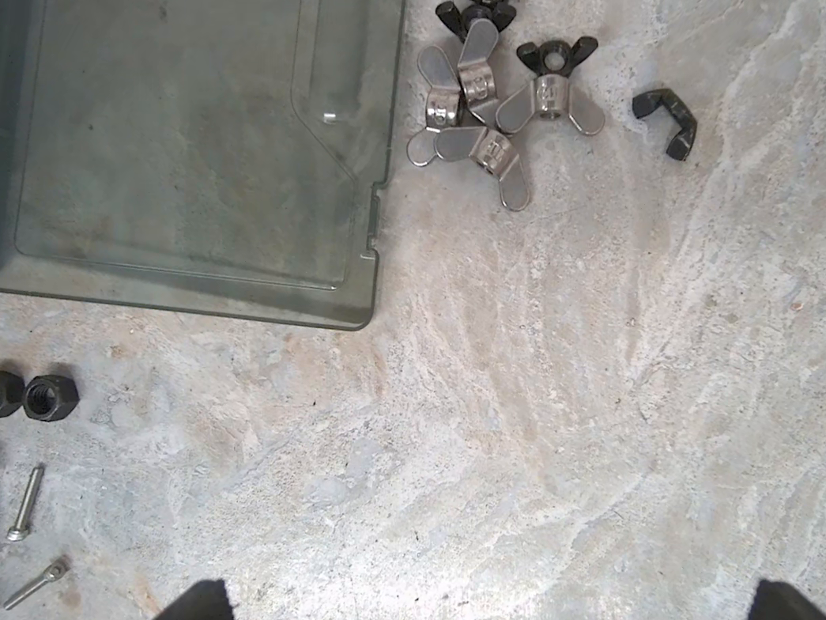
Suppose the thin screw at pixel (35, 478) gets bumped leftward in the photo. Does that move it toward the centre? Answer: No.
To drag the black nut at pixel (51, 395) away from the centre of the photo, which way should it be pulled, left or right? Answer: Left.
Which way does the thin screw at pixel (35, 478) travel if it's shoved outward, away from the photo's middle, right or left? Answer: Left.
